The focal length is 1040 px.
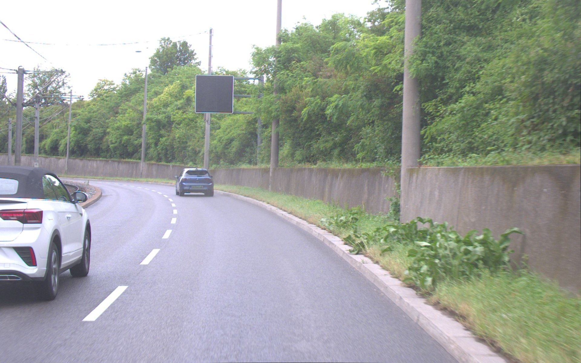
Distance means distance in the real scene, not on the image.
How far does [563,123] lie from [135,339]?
309 inches

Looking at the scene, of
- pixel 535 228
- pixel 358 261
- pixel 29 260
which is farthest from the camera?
pixel 358 261

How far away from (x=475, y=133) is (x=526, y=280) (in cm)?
764

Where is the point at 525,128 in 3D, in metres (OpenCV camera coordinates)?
(3.73, -0.77, 16.33)

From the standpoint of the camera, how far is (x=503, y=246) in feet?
38.5

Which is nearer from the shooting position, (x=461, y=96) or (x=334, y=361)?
(x=334, y=361)

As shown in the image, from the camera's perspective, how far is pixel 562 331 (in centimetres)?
774

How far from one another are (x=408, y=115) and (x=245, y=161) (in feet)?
154

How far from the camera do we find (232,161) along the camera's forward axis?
235ft

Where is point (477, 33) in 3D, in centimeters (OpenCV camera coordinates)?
(376, -286, 2062)

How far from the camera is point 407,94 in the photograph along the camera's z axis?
933 inches

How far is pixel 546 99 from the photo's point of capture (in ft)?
51.1

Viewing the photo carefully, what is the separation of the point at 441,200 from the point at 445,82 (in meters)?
3.60

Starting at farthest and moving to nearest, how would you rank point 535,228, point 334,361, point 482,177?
point 482,177, point 535,228, point 334,361

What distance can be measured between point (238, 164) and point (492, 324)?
6071 cm

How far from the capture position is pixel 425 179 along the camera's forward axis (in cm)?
1946

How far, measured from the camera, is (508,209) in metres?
13.3

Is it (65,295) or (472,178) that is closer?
(65,295)

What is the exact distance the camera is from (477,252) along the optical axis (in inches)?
457

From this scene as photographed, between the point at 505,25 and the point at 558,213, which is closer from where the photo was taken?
the point at 558,213

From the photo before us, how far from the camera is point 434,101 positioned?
23.6 m

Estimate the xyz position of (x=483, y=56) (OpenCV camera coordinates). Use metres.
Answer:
(3.73, -2.30, 19.85)

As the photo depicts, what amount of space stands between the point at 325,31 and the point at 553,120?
3447cm
